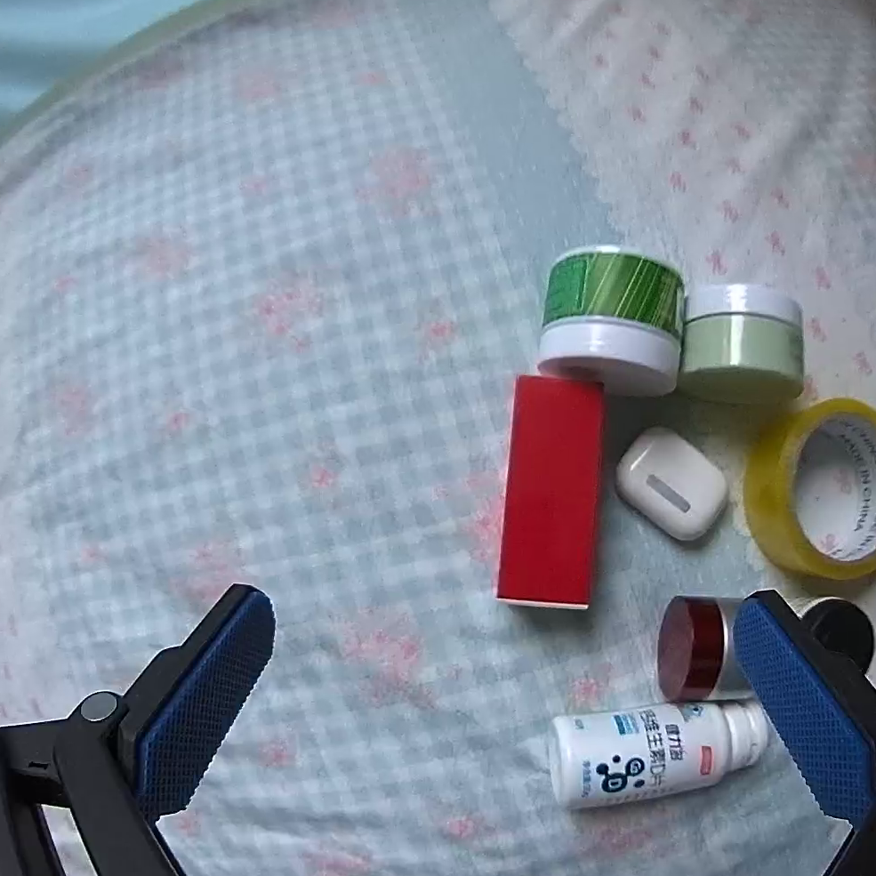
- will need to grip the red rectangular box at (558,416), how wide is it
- 4 cm
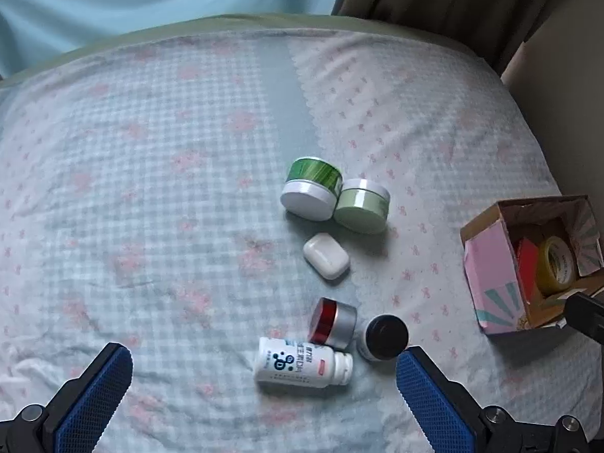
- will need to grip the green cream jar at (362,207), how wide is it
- 6 cm
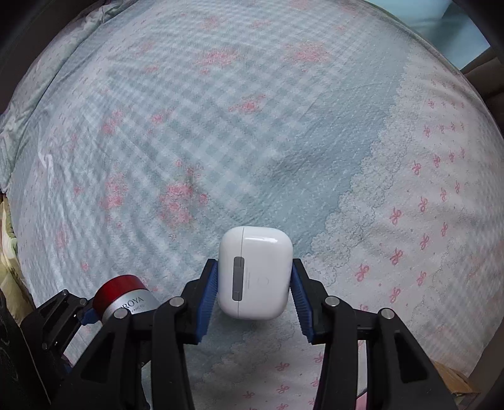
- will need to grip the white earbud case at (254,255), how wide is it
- 4 cm
